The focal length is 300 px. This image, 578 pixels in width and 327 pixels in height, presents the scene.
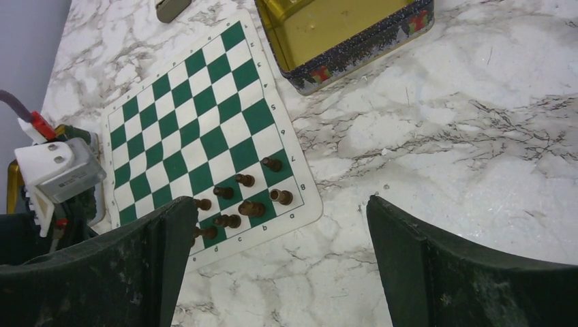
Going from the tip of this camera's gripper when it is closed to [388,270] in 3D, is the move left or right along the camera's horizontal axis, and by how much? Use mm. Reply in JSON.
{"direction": "right", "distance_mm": 44}

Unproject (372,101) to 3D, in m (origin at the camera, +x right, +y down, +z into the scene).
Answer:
(0.091, -0.071, 0.328)

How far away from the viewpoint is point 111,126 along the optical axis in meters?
0.518

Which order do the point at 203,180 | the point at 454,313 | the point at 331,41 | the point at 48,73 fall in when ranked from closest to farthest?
the point at 454,313, the point at 331,41, the point at 203,180, the point at 48,73

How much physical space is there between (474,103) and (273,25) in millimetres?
268

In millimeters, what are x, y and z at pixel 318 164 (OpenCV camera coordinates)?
(32, -1, 340)

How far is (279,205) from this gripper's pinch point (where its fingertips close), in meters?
0.202

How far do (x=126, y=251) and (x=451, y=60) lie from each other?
33.2 centimetres

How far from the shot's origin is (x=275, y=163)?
34.9 centimetres

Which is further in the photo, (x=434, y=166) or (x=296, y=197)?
(x=296, y=197)

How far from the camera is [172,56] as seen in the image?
0.490 meters

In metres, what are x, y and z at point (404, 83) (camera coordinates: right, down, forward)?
(0.123, -0.088, 0.318)

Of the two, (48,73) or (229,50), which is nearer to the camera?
(229,50)

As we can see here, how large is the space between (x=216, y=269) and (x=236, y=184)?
0.109 metres

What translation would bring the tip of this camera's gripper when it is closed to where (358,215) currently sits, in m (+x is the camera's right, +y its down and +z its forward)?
(0.076, 0.034, 0.160)

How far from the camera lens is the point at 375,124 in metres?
0.322

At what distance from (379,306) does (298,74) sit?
251 mm

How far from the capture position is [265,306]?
33.1cm

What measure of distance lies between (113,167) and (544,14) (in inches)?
23.44

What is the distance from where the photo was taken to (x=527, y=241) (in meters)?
0.246

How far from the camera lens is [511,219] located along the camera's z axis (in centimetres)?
25.4

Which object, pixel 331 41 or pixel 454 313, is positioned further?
pixel 331 41

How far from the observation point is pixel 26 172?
21.5 centimetres

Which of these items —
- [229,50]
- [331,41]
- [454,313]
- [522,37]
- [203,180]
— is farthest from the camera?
[229,50]

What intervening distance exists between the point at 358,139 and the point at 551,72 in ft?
0.595

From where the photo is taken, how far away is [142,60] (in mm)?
522

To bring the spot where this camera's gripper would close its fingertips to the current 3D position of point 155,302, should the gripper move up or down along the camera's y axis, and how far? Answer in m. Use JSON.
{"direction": "down", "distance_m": 0.030}
